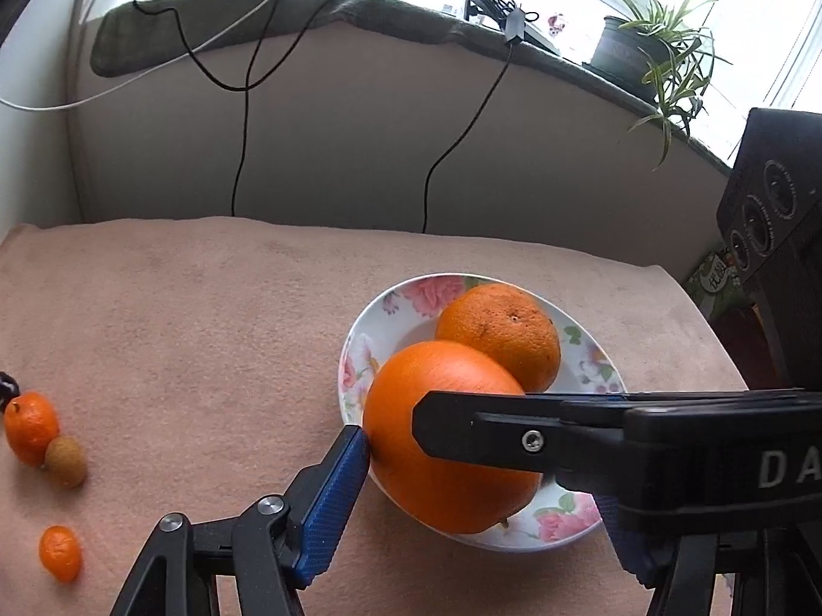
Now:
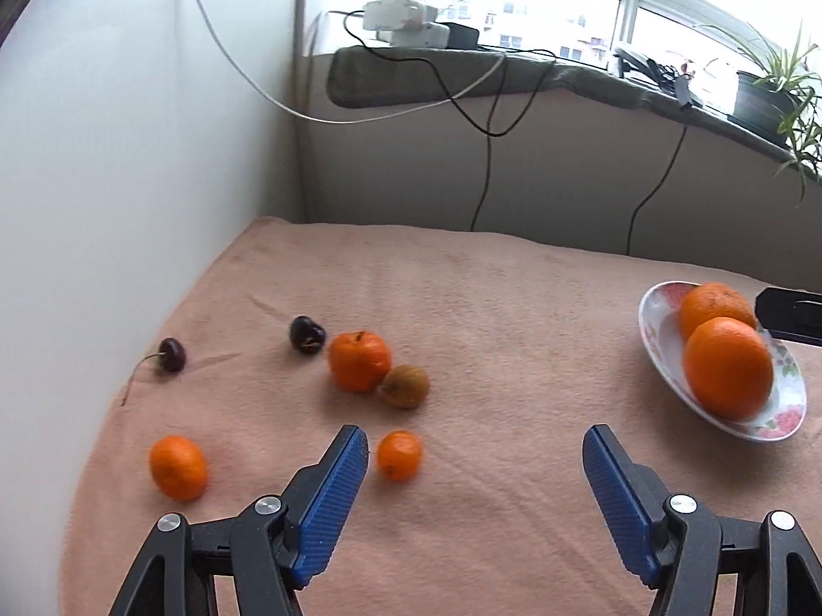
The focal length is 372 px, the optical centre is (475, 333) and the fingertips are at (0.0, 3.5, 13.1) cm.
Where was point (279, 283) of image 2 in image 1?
[5, 315]
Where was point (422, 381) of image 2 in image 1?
[72, 458]
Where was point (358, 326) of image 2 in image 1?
[46, 372]
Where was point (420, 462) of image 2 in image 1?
[82, 561]
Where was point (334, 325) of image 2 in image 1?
[28, 374]
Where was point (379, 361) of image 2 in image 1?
[34, 436]
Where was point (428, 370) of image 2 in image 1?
[91, 435]
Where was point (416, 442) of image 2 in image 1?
[73, 537]
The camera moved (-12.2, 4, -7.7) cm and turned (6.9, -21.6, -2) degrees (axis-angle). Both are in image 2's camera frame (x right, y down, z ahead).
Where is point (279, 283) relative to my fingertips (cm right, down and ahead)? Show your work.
Match in image 1: (5, 315)
Lens distortion: too large to triangulate
Estimated depth ≈ 29.3 cm
Right of the camera ≈ -17.3 cm
Down from the camera ≈ -4.5 cm
Offset = (right, down, depth) − fingertips = (-17.3, -4.5, 29.3) − (0.0, 3.5, 13.1) = (-17.3, -8.0, 16.2) cm
Would closing now pinch that exact spot? no
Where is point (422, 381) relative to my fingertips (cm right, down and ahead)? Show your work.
Match in image 1: (72, 458)
Lens distortion: too large to triangulate
Estimated depth ≈ 21.9 cm
Right of the camera = (x − centre x) × depth ÷ focal length = (422 − 475) × 21.9 ÷ 372 = -3.1 cm
Down from the camera = (y − centre y) × depth ÷ focal length = (381 − 333) × 21.9 ÷ 372 = 2.8 cm
Offset = (right, down, depth) − fingertips = (-3.1, 2.8, 21.9) − (0.0, 3.5, 13.1) = (-3.1, -0.7, 8.8) cm
Would closing now pinch that exact spot? no
